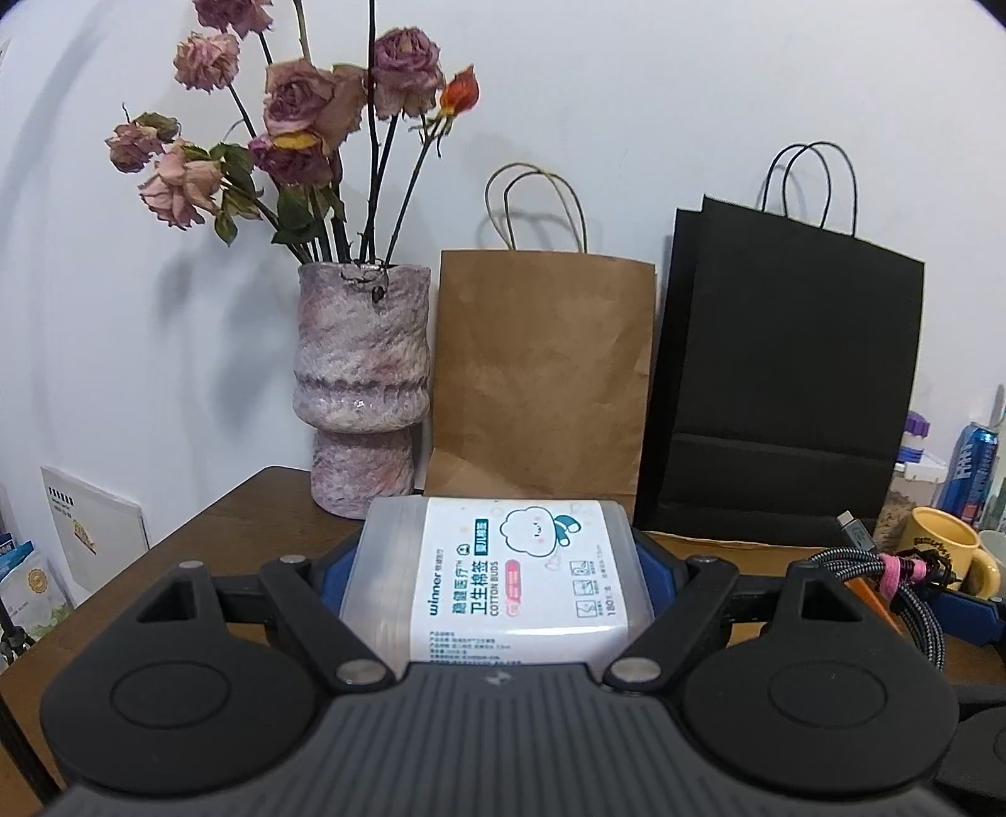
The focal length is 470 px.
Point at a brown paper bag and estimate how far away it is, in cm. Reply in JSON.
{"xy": [542, 339], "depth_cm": 41.9}
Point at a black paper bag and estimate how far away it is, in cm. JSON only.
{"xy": [784, 372], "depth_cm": 34.7}
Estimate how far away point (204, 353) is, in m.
0.55
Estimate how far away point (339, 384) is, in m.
0.38
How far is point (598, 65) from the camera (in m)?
0.39
